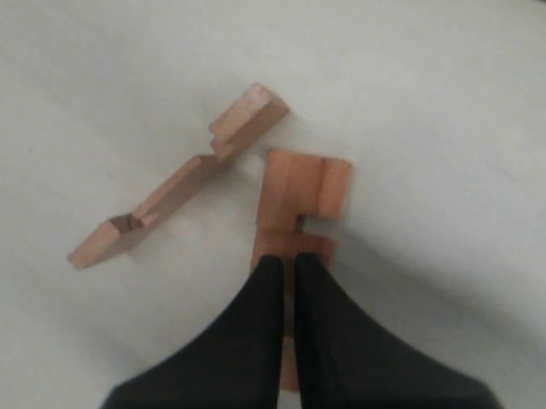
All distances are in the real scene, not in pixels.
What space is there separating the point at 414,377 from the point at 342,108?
0.085 m

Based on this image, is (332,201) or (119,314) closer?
(332,201)

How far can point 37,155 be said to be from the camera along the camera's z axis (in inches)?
5.82

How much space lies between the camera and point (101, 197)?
0.145 meters

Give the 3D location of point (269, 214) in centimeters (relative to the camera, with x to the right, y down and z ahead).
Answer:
(-0.1, 0.8, 13.0)

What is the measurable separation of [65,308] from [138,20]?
0.103 metres

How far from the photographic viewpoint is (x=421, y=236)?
0.412 ft

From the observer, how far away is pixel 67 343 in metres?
0.152

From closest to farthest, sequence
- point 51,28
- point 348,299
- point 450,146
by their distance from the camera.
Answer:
point 348,299
point 450,146
point 51,28

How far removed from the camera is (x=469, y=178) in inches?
4.79

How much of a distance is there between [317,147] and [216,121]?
0.034 m

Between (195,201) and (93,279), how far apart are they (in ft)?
0.156

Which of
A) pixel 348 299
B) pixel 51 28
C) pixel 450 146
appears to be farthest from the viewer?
pixel 51 28

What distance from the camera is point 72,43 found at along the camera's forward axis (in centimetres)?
14.2

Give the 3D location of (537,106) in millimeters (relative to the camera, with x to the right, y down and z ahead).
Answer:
(73, -22, 117)

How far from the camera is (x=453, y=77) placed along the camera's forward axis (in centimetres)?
12.0

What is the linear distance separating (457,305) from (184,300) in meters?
0.086

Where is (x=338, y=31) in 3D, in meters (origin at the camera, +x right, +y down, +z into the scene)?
(0.020, -0.046, 0.125)

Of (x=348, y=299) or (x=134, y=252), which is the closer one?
(x=348, y=299)

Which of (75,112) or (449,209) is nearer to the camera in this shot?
(449,209)

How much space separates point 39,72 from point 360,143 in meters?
0.111

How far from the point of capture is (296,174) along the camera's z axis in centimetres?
12.7

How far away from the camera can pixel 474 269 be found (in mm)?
124
